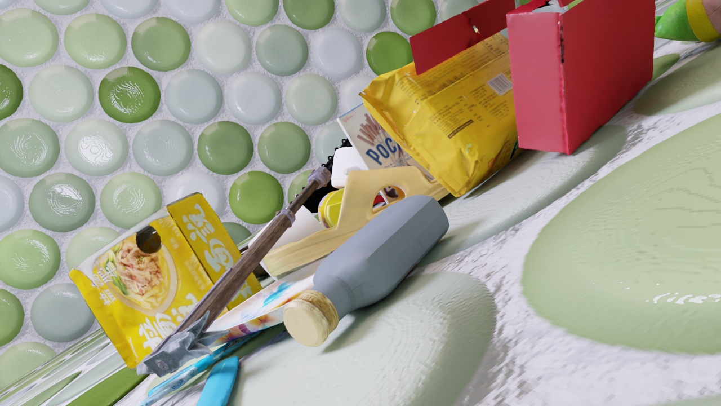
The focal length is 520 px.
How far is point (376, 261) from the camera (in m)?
0.38
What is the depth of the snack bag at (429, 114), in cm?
59.5
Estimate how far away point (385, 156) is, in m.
0.66
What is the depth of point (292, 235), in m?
0.67
